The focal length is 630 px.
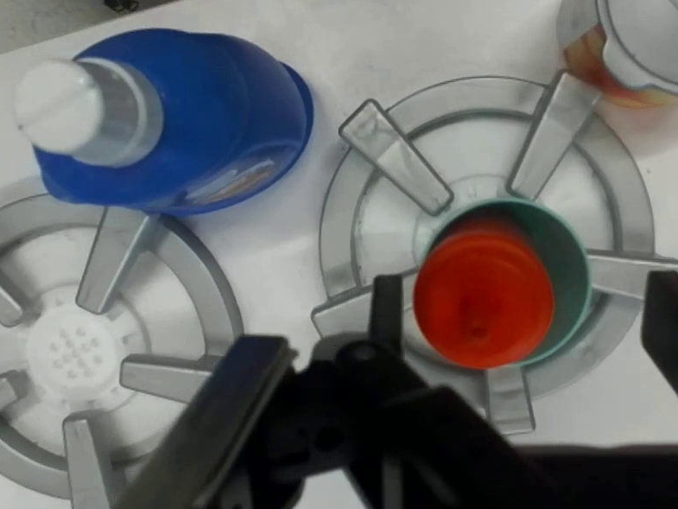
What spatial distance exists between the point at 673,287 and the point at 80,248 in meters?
0.230

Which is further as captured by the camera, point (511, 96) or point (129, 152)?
point (511, 96)

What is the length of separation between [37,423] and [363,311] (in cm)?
15.7

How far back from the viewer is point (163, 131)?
0.166 m

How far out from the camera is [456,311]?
158 millimetres

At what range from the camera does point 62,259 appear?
280 mm

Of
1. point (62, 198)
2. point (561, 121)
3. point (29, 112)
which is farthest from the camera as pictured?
point (561, 121)

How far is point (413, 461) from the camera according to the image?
0.096 m

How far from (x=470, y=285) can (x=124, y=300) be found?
170 millimetres

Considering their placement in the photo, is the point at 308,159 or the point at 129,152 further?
the point at 308,159

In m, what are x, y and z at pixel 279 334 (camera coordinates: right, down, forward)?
(-0.024, 0.033, 0.271)

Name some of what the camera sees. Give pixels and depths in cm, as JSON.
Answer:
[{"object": "white cap", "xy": [69, 110], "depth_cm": 14.0}, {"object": "grey toy burner", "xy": [635, 192], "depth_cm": 23.2}, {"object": "cup", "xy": [573, 277], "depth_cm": 17.2}]

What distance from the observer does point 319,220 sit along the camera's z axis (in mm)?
262

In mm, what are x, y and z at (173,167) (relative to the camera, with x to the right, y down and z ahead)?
(-44, -23, 175)

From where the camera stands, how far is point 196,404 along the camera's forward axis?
10.6cm

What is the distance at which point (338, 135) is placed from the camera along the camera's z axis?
10.11 inches

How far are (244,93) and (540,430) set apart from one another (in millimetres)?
178

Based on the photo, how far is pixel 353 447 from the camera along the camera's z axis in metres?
0.121
